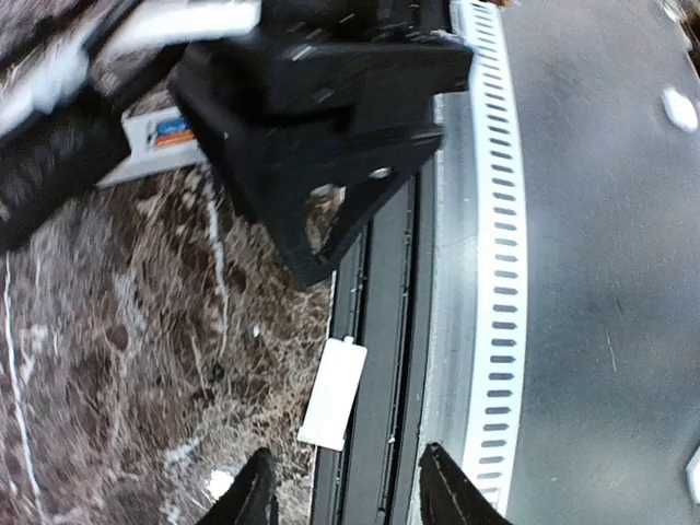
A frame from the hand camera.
> distance from the point at [536, 33] to the point at [67, 273]?
(A) 36 inches (B) 72 inches (C) 9 inches (D) 18 inches
D
> Can you measure the point at [496, 317] to the point at [550, 149]?
(A) 3 inches (B) 6 inches
B
> hey which is further back, the point at [132, 288] or the point at [536, 33]
(A) the point at [536, 33] (B) the point at [132, 288]
A
> how far apart the point at [174, 269] and the point at [156, 468]
(A) 3 inches (B) 17 inches (C) 9 inches (D) 5 inches
D
> What's the depth of the point at [156, 468] in this frame?
(A) 24 inches (B) 13 inches (C) 7 inches
C
> Estimate the distance between the camera and the point at [174, 269].
(A) 27 inches (B) 15 inches (C) 8 inches
C
> Give me the range from the camera to the point at [496, 317].
(A) 5 inches (B) 3 inches (C) 9 inches
C
> Are the camera and the point at [550, 149] more than 20 inches apart?
(A) Yes (B) No
B
